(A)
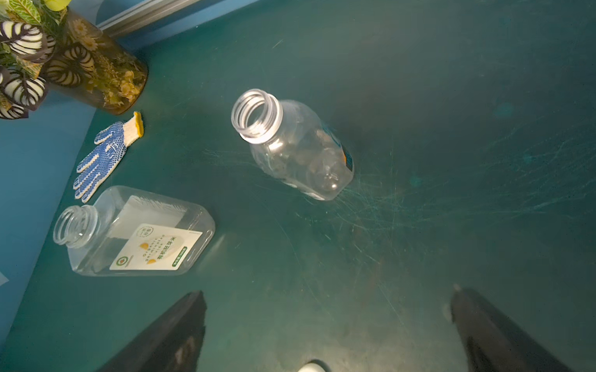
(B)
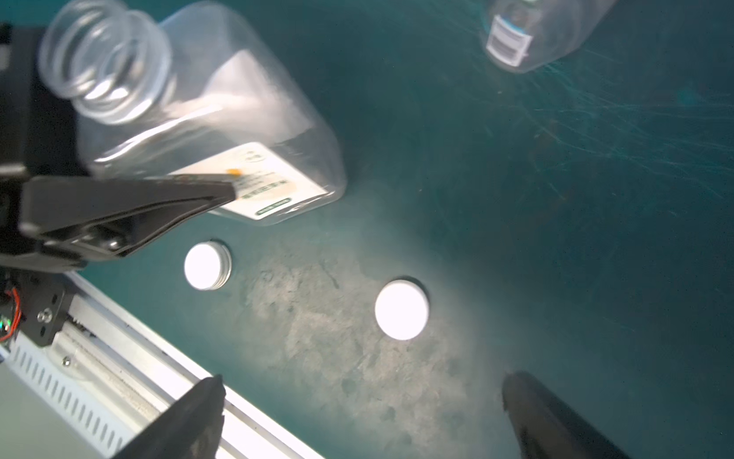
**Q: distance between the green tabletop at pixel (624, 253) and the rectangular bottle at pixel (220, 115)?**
256 mm

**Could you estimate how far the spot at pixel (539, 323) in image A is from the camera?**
212 mm

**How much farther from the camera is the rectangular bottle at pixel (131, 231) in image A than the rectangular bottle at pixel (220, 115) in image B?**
205 mm

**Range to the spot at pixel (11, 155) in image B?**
115 mm

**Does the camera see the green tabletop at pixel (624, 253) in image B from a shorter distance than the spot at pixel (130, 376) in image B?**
yep

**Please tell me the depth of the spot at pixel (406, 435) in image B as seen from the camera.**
230 mm

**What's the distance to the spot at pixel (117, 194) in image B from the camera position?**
130 mm

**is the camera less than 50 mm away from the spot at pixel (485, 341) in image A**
nope

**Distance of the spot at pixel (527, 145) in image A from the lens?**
242 mm

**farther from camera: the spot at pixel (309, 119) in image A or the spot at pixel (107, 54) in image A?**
the spot at pixel (107, 54) in image A

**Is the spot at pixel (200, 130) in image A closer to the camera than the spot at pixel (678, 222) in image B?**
nope

